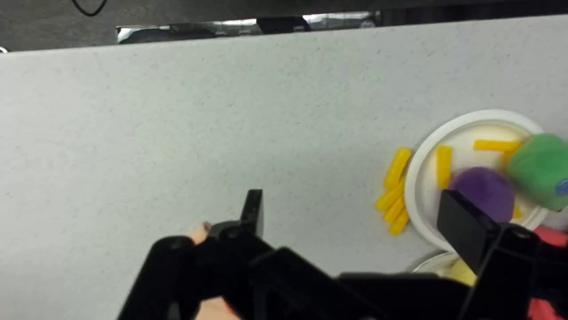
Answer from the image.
estimated depth of the spot at (316,221) (millimeters): 413
the spot at (391,178) range from camera (millimeters): 387
point-to-point distance the spot at (95,128)–the spot at (316,221) (millimeters): 287
range to the spot at (378,78) (millimeters): 363
estimated 3D distance, the spot at (52,246) to the spot at (93,69) (millimeters): 241
farther object (the spot at (520,118) | the spot at (52,246)): spot at (52,246)
